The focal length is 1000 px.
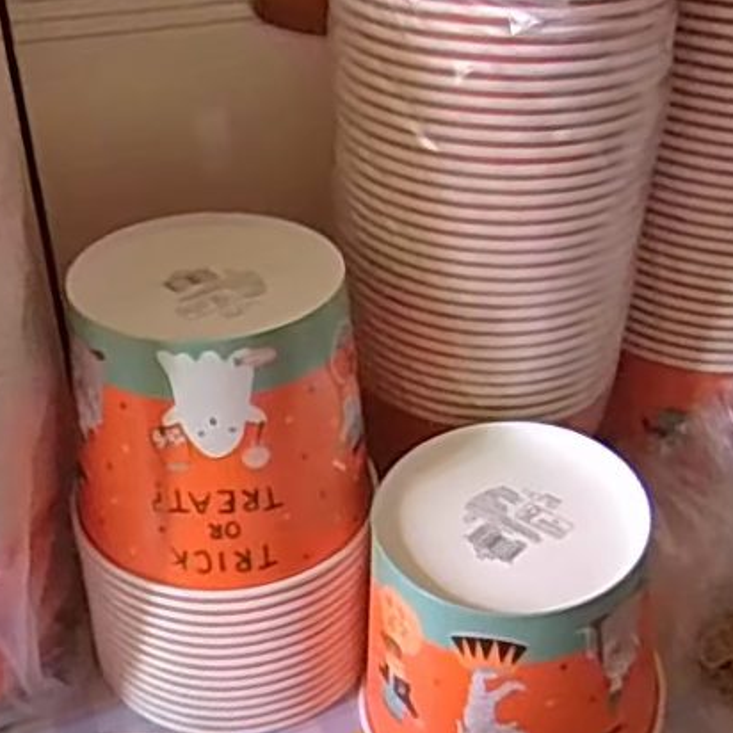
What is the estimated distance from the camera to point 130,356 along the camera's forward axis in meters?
0.44

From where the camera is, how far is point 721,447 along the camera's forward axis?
1.946 feet

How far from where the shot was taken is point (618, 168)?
1.574ft

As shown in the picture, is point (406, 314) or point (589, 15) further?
point (406, 314)

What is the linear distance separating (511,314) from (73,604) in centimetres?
28.3

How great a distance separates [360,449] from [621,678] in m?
0.17

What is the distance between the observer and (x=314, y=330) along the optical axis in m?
0.47

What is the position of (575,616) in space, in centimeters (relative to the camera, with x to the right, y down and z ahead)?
(9.2, 10.9, 43.8)

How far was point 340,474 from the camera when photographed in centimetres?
49.6

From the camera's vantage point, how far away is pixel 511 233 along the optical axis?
0.49m

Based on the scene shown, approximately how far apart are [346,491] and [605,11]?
255mm

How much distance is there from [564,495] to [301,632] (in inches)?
6.01

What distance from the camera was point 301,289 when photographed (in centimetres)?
48.1

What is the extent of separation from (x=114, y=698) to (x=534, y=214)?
13.85 inches

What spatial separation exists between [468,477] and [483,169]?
0.510ft

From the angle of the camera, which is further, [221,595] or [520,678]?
[221,595]

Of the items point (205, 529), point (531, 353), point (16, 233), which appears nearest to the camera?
point (16, 233)

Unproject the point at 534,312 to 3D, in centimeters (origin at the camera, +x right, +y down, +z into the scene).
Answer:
(8.5, -2.8, 50.8)

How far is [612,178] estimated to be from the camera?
1.579 ft

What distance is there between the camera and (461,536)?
1.585 ft

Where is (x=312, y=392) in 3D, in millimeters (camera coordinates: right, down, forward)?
(-25, 12, 466)

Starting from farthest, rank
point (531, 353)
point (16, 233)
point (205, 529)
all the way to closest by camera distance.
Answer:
point (531, 353)
point (205, 529)
point (16, 233)

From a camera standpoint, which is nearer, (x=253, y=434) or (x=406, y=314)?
(x=253, y=434)
